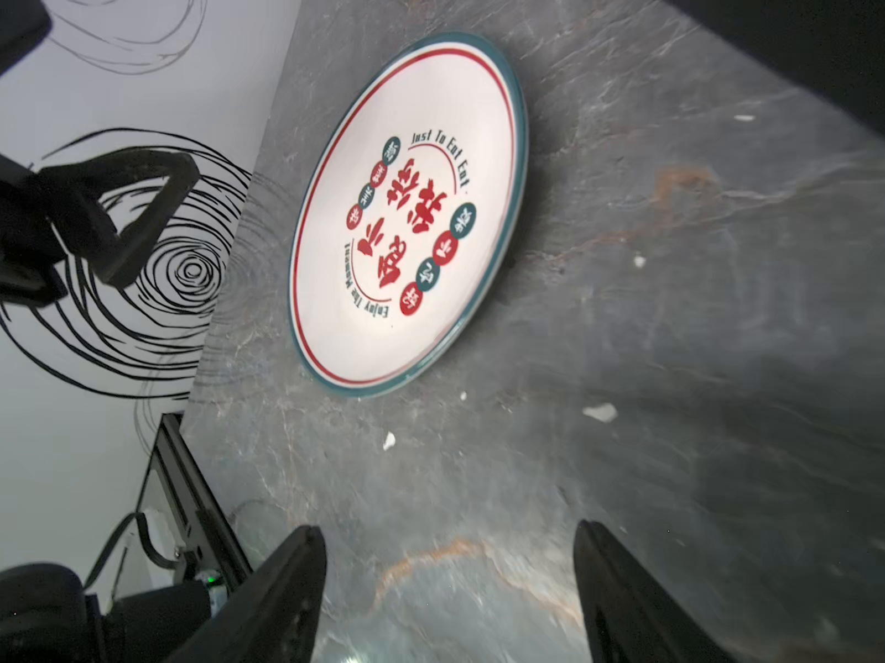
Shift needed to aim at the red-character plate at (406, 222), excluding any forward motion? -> left 2.8 cm, up 4.2 cm
